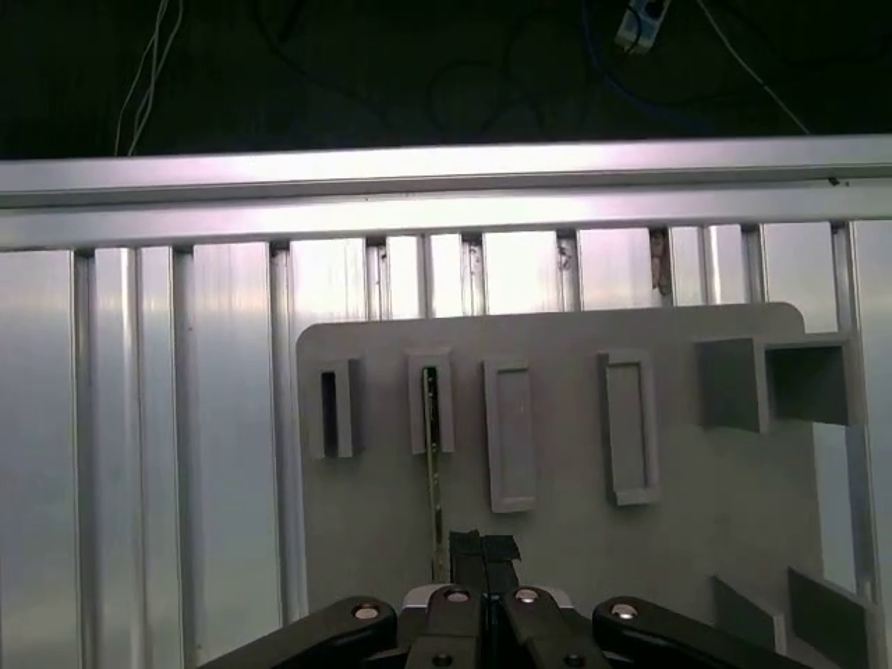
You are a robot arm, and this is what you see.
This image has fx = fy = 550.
| the grey plastic holder block at 506,375 grasp width (inches) | 0.7 |
| the grey plastic holder block at 506,375 depth estimate (inches) | 8.3 |
| the grey plastic holder plate at 732,514 ↔ the grey plastic holder block at 506,375 distance (inches) | 4.3 |
